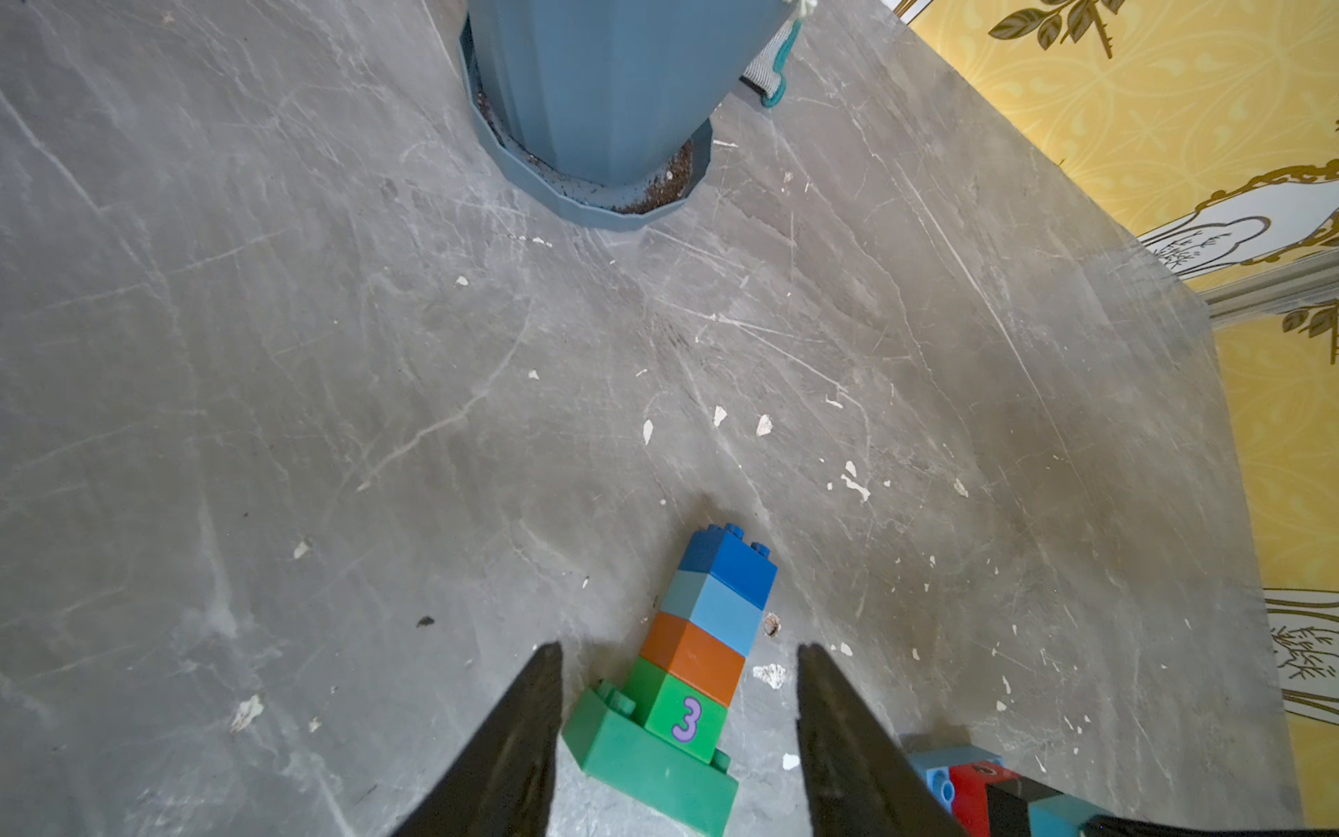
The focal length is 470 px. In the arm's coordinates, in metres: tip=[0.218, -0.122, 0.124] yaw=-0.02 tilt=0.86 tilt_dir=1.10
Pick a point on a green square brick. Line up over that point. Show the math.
Green square brick: pixel (681, 716)
Spot straight below the gripper: (548, 610)
Error right in the image ≈ 0.045 m
Error up in the image ≈ -0.034 m
Image right, in the arm's axes = (cos(yaw), sin(yaw)) = (cos(-0.02), sin(-0.02)) = (1.000, -0.020)
Image up, in the arm's axes = (-sin(yaw), cos(yaw)) = (0.020, 1.000)
Move = error right × image right + error up × image up = 0.045 × (1.000, -0.020) + (-0.034) × (0.020, 1.000) = (0.044, -0.035) m
Target = tip + move = (0.218, -0.122) + (0.044, -0.035) = (0.262, -0.157) m
Length of the move = √(0.044² + (-0.035)²) = 0.056 m
Lined up to begin with (within 0.02 m)? 0.056 ≥ 0.02, so no
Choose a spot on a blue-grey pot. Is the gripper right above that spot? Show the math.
Blue-grey pot: pixel (602, 77)
Spot straight below the gripper: (548, 610)
Error right in the image ≈ -0.012 m, after correcting for the viewing angle (in raw pixels, the point is right of the landing spot)
Error up in the image ≈ 0.177 m
Image right, in the arm's axes = (cos(yaw), sin(yaw)) = (cos(-0.02), sin(-0.02)) = (1.000, -0.020)
Image up, in the arm's axes = (-sin(yaw), cos(yaw)) = (0.020, 1.000)
Move = error right × image right + error up × image up = -0.012 × (1.000, -0.020) + 0.177 × (0.020, 1.000) = (-0.008, 0.177) m
Target = tip + move = (0.218, -0.122) + (-0.008, 0.177) = (0.210, 0.055) m
Length of the move = √((-0.008)² + 0.177²) = 0.177 m
Lined up (within 0.02 m)? 0.177 ≥ 0.02, so no
